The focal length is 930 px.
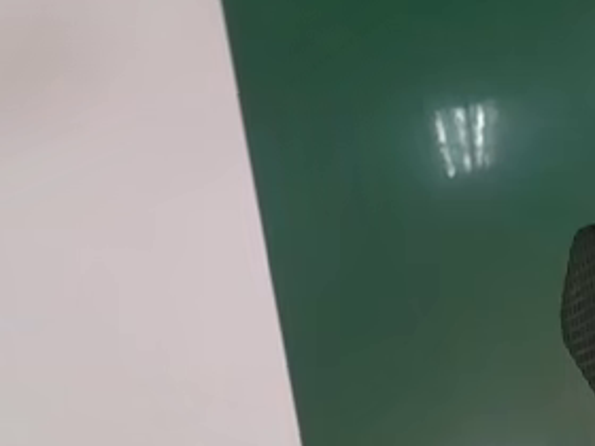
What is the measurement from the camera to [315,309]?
0.448 meters

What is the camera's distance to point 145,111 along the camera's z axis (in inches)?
14.87

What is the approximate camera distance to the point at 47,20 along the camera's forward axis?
13.69 inches

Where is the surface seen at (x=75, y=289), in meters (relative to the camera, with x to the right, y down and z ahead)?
(-0.087, 0.026, 0.357)

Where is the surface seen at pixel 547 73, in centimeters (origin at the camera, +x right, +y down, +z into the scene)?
(14.5, -8.8, 55.6)

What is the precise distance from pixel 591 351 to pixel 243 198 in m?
0.279

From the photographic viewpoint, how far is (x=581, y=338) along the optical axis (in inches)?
5.83

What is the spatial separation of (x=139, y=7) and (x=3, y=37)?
0.062m

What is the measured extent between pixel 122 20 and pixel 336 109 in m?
0.126

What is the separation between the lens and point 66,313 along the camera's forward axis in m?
0.355

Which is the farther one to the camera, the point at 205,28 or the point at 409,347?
the point at 409,347

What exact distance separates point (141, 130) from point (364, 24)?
14.6cm

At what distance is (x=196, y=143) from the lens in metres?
0.395

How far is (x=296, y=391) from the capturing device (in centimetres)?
44.0

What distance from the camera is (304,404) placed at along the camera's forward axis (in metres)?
0.444

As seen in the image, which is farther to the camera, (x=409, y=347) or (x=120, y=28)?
(x=409, y=347)

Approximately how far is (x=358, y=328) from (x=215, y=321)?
0.302 ft

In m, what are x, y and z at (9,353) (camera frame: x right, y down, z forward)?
(-0.108, 0.049, 0.339)

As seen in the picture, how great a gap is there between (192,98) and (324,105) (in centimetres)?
8.0

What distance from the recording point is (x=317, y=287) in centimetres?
44.7
